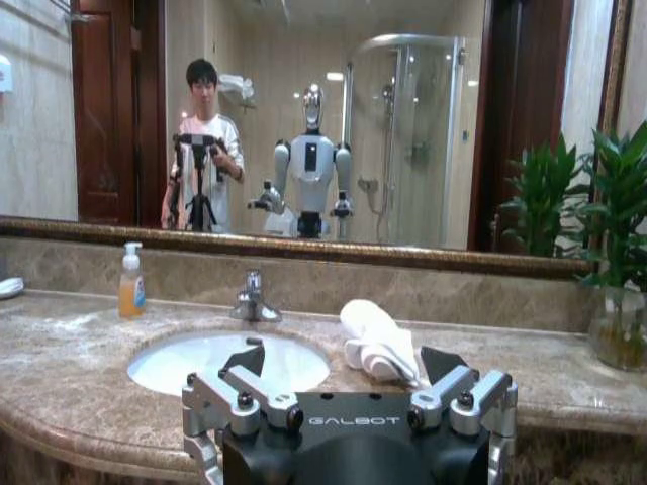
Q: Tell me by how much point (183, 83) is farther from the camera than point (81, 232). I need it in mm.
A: 1319 millimeters more distance.
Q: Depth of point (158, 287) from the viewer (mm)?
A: 1011 millimeters or so.
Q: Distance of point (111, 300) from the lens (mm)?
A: Looks like 991 millimeters.
